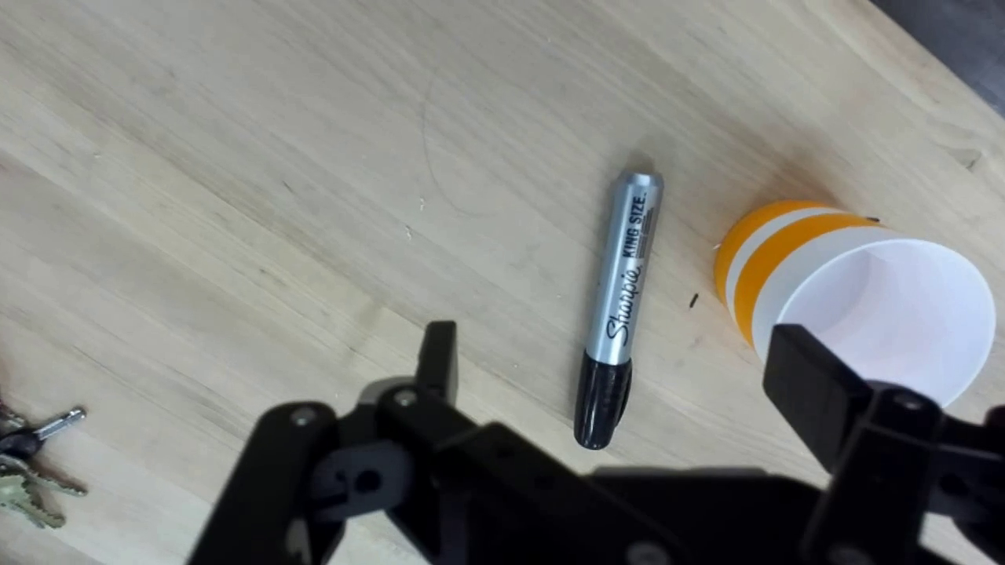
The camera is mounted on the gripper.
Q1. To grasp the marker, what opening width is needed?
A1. Roughly 2.0 cm

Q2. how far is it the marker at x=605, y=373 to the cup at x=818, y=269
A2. Roughly 11.4 cm

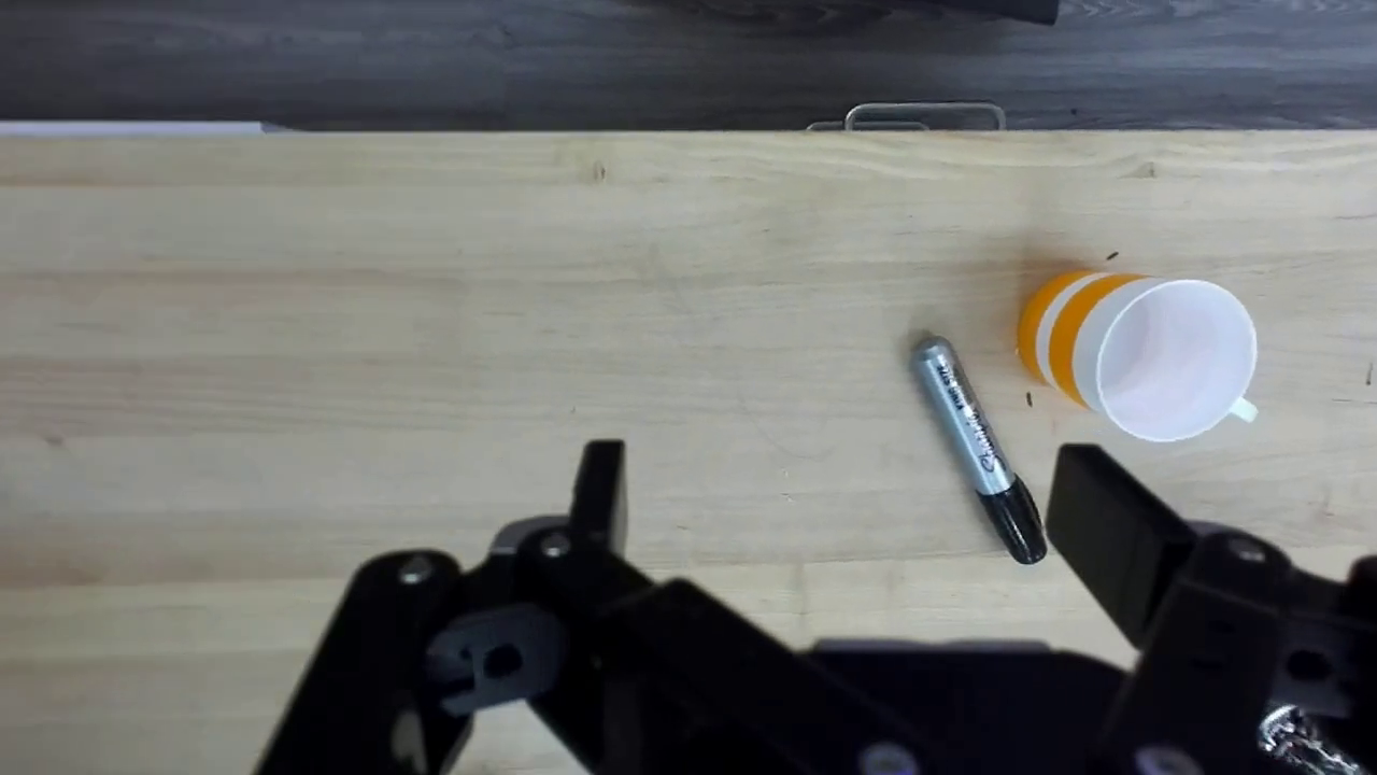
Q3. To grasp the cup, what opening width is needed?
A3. Roughly 7.2 cm

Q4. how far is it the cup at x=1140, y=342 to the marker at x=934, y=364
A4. Roughly 11.1 cm

